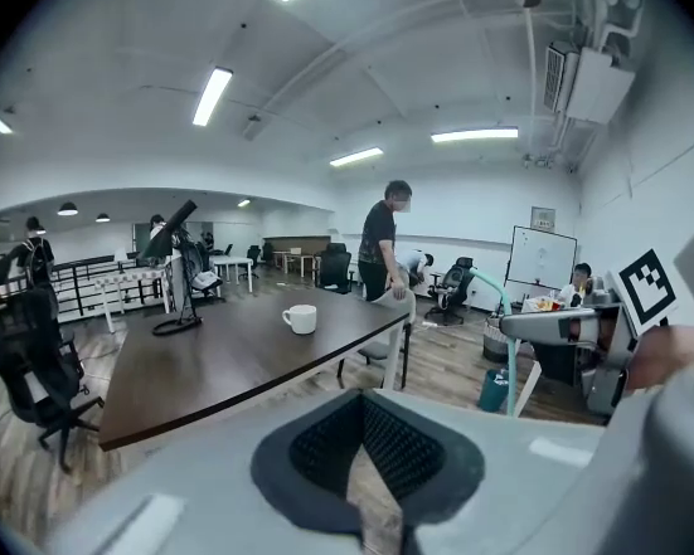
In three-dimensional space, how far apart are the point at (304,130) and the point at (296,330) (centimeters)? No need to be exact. distance from the point at (304,130) to the point at (296,330) is roughly 413 cm
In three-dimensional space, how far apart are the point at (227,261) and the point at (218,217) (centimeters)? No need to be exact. distance from the point at (227,261) to the point at (218,217) is roughly 248 cm
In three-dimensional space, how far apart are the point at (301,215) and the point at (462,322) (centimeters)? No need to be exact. distance from the point at (301,215) to the point at (462,322) is roughly 573 cm
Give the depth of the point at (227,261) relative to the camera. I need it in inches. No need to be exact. The point at (227,261) lies at roughly 142 in from the camera.
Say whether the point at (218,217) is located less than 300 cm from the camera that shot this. no
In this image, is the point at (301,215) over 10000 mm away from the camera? no
